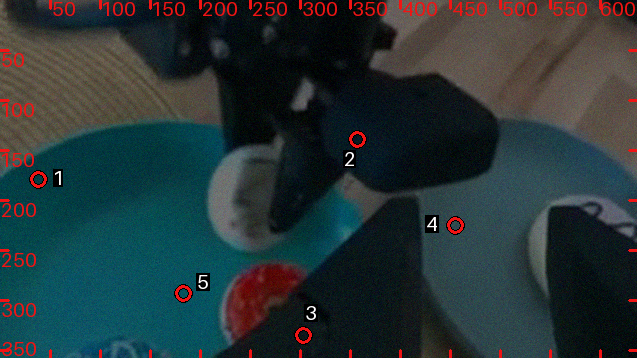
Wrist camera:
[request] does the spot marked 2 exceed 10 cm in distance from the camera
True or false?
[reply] true
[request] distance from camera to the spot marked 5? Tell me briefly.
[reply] It's 36.0 cm away.
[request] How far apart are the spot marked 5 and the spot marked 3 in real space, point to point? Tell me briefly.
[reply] About 29.9 cm, straight-line.
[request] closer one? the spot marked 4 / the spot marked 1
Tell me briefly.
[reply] That would be the spot marked 1.
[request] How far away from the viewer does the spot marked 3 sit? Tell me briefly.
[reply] Looks like 6.9 cm.
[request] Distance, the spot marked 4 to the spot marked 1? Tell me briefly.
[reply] Estimated: 21.7 cm.
